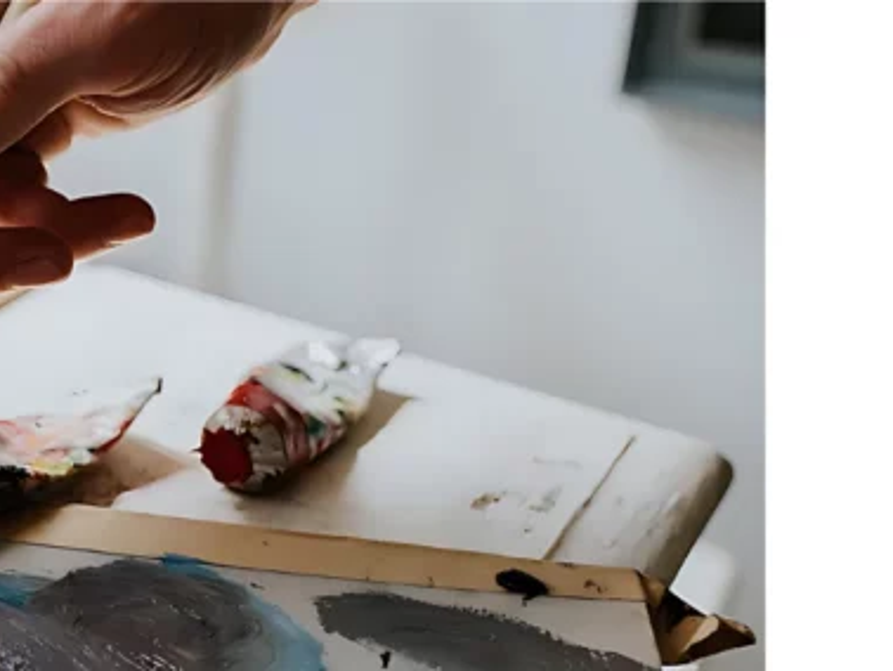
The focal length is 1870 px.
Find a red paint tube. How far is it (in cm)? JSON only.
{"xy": [291, 409], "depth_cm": 67.4}
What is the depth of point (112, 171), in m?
0.66
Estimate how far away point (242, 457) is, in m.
0.65
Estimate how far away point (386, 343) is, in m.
0.72
